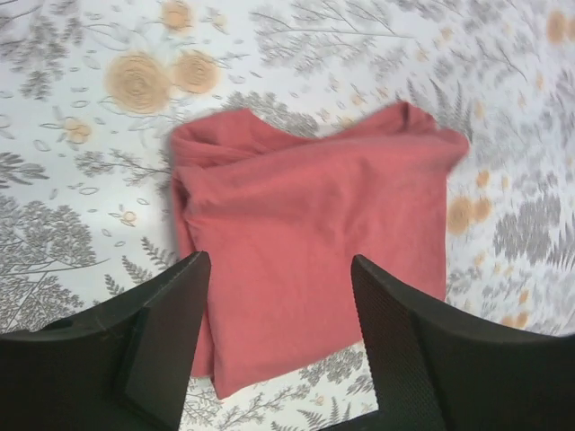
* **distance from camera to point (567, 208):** 523 mm
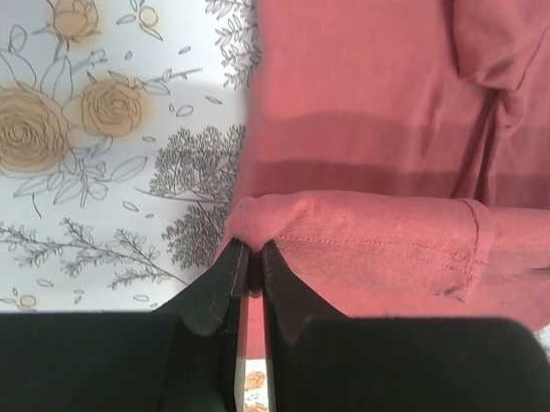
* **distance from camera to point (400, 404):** 30 mm
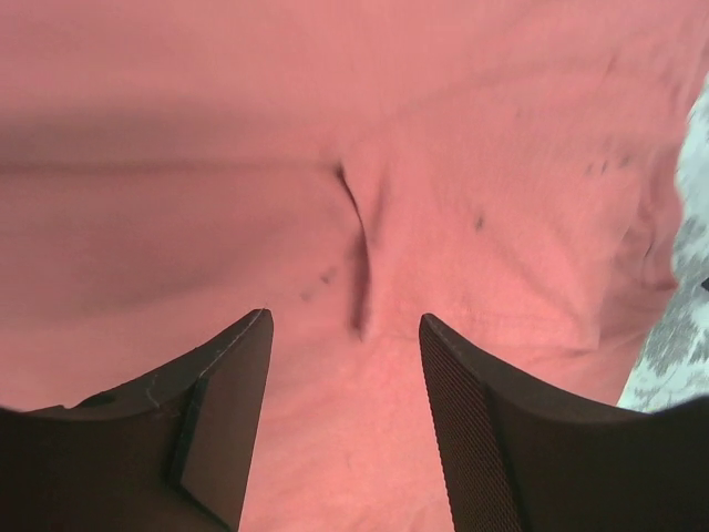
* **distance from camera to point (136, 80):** 160 mm
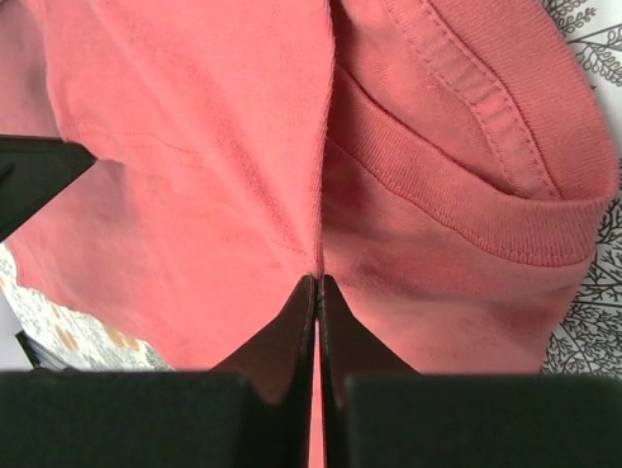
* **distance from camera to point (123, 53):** 209 mm
